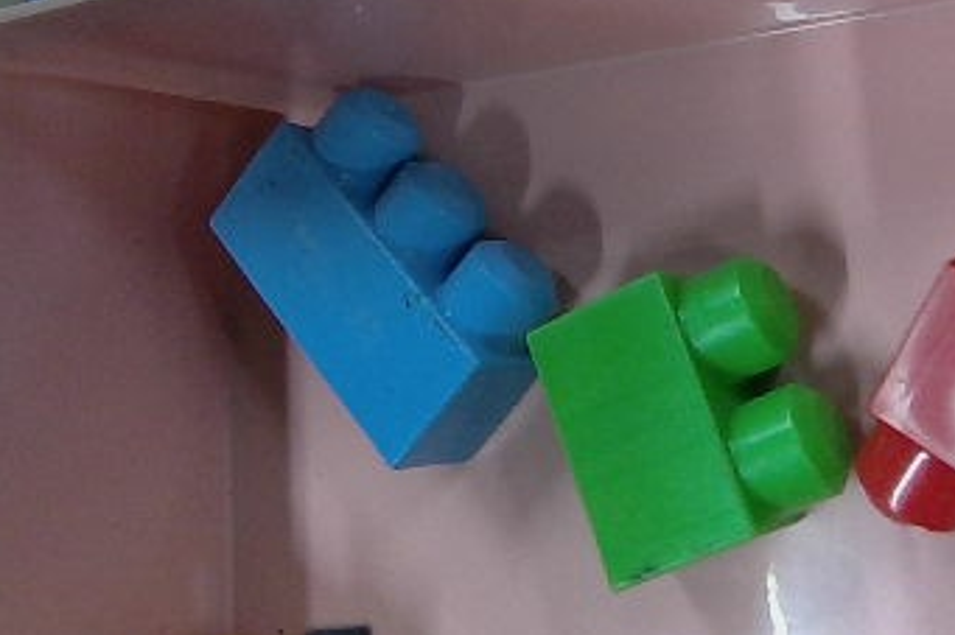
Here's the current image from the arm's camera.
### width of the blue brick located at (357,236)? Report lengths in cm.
6.1

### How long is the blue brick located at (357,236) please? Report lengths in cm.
9.9

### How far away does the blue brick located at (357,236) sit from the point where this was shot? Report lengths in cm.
34.1

